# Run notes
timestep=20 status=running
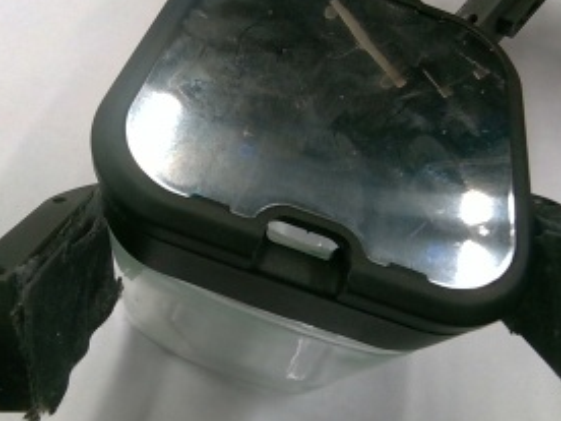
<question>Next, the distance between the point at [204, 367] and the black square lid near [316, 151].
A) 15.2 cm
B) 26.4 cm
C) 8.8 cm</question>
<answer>C)</answer>
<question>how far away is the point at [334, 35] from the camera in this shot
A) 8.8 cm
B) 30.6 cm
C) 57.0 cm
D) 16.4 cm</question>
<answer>A)</answer>
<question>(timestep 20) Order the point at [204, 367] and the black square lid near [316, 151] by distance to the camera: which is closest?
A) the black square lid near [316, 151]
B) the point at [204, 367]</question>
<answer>A)</answer>
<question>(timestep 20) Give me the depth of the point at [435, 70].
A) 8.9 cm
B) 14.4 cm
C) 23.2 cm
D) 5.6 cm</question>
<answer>A)</answer>
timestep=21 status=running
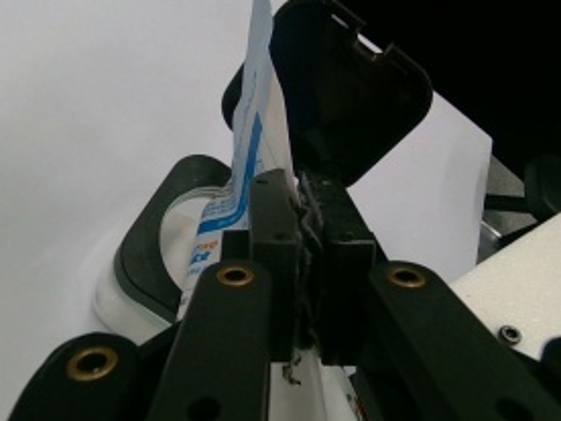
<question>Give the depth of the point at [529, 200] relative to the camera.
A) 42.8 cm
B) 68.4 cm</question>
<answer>A)</answer>
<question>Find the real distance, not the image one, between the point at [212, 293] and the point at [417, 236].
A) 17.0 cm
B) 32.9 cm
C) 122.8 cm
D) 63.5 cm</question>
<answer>B)</answer>
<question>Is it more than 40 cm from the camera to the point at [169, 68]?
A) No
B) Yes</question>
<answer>A)</answer>
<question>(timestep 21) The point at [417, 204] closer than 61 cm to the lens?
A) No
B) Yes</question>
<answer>B)</answer>
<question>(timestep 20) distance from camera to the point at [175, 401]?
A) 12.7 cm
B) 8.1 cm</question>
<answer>A)</answer>
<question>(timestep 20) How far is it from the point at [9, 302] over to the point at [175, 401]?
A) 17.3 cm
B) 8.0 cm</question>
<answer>B)</answer>
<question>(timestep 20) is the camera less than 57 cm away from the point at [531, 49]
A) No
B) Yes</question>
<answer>B)</answer>
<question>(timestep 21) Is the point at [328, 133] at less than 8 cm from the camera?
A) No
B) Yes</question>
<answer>A)</answer>
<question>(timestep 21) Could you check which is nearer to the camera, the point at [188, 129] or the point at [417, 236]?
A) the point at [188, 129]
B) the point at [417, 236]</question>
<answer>A)</answer>
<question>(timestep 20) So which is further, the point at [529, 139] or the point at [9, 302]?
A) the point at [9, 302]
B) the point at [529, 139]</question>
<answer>B)</answer>
